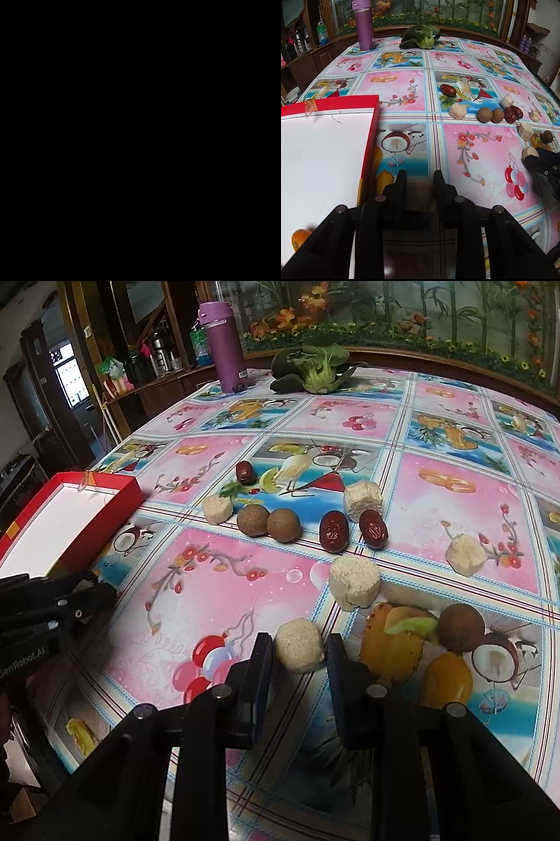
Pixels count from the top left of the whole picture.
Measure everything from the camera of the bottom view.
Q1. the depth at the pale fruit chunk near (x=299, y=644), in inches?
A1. 4 in.

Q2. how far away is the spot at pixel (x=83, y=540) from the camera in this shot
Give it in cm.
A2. 19 cm.

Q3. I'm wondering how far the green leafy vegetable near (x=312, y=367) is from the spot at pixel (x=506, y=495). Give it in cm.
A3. 32 cm.

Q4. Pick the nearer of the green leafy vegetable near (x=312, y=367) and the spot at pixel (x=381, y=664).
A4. The spot at pixel (x=381, y=664).

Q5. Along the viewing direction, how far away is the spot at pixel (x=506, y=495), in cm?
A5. 17 cm.

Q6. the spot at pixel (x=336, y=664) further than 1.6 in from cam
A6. Yep.

